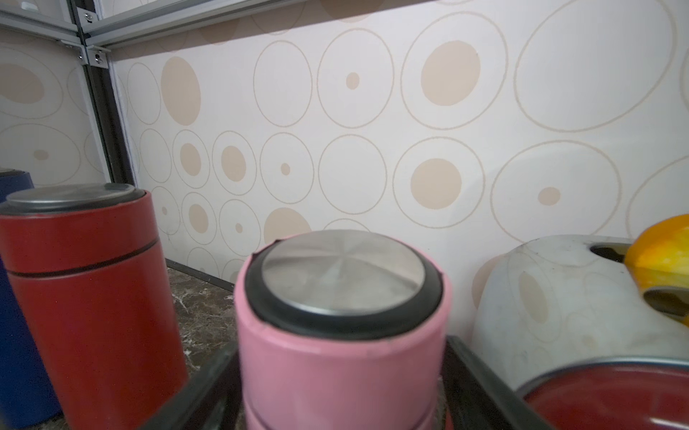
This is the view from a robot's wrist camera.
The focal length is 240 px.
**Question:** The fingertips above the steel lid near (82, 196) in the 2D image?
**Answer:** No.

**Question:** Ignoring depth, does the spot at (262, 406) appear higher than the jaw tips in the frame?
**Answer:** No.

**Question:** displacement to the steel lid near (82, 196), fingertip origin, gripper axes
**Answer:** It needs 13.9 cm left, 3.9 cm up and 5.4 cm forward.

